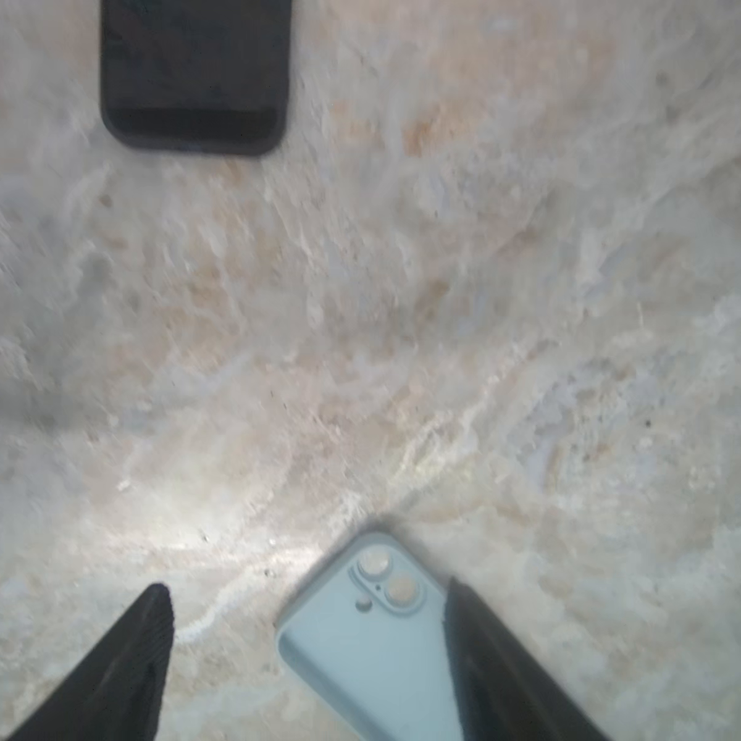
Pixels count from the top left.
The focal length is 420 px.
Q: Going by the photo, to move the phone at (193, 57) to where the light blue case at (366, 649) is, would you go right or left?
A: right
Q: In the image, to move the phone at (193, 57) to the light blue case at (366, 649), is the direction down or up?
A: down
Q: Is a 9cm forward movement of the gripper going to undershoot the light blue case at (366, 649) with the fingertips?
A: No
